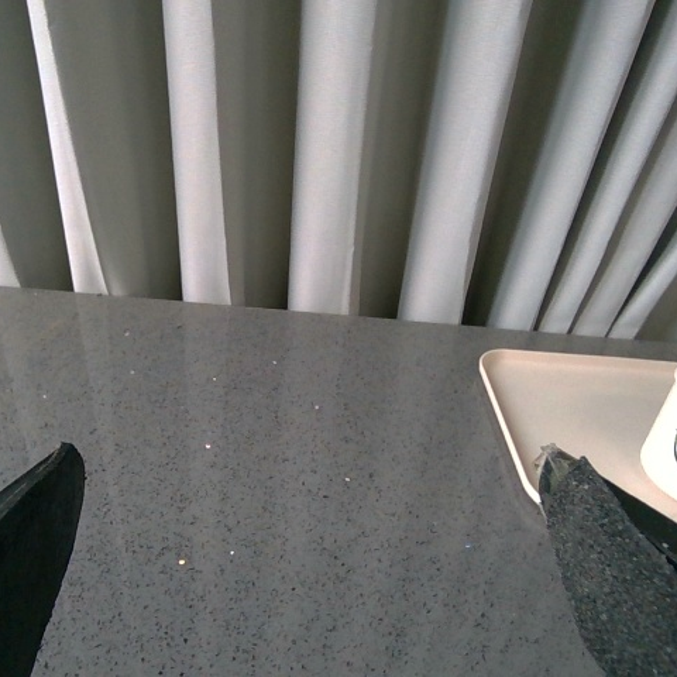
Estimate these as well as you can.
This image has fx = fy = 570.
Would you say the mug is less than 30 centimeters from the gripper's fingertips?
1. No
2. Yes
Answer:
1
